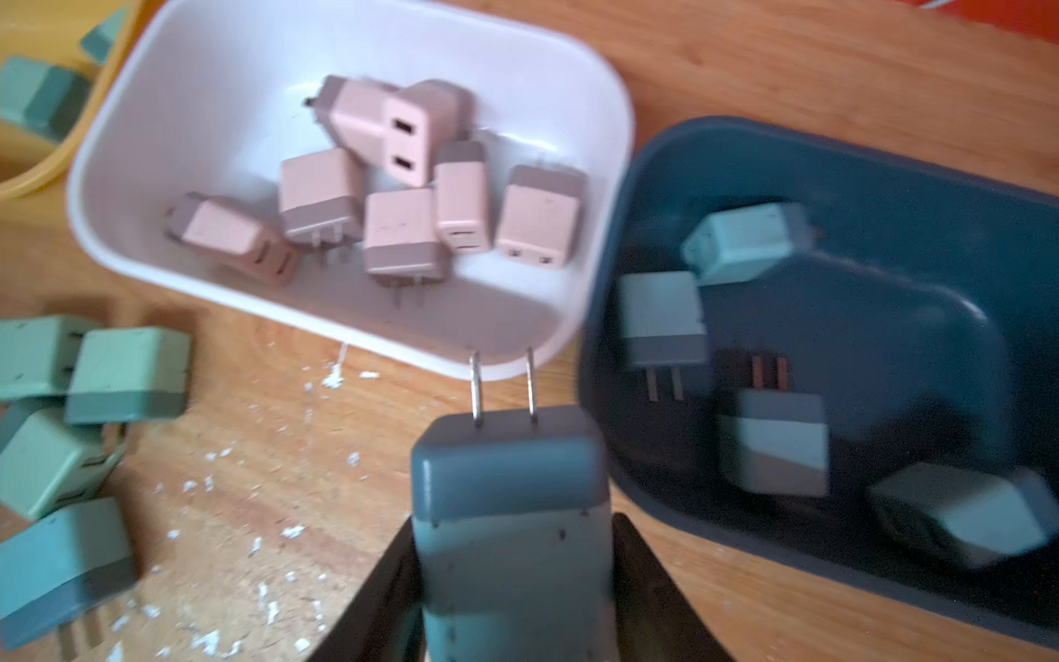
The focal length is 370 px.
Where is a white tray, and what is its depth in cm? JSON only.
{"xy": [229, 86], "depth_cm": 22.3}
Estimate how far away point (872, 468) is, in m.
0.196
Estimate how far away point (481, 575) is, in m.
0.078
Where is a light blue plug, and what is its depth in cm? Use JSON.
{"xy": [511, 476], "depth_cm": 7.7}
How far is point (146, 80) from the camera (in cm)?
18.6
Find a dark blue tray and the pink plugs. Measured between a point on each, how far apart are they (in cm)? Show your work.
Dark blue tray: at (917, 298), depth ≈ 21.2 cm
Pink plugs: at (401, 229), depth ≈ 20.0 cm
Difference across the image ≈ 29.4 cm
Depth difference = 21.2 − 20.0 = 1.2 cm
Total distance = √(difference across the image² + depth difference²) = √(29.4² + 1.2²) = 29.4 cm
